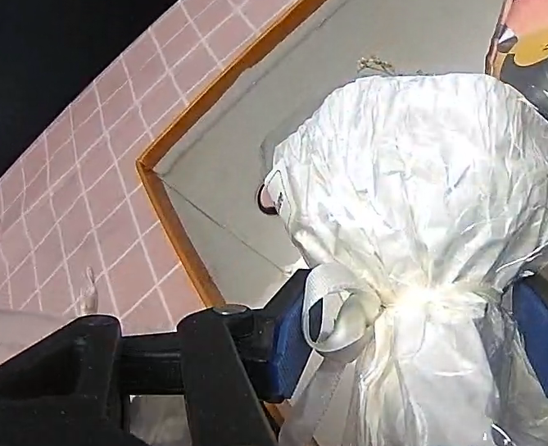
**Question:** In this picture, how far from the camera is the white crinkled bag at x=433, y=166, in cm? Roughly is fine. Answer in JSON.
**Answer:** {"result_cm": 13}

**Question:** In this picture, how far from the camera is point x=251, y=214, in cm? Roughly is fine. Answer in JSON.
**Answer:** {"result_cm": 30}

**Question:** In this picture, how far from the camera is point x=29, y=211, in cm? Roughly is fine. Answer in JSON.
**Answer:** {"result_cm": 54}

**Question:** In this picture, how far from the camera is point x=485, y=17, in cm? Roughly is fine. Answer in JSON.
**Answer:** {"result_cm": 28}

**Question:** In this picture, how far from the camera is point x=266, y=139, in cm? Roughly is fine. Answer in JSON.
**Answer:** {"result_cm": 27}

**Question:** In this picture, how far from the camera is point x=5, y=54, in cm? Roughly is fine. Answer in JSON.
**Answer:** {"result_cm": 60}

